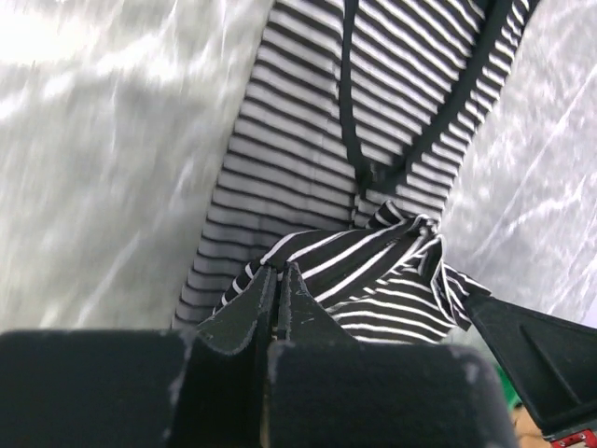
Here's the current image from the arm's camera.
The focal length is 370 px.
relative depth the point at (584, 246) wrt the point at (239, 404): 450 mm
the point at (46, 31) camera depth: 142 mm
far object the point at (173, 308) vs the point at (104, 18): The point at (173, 308)
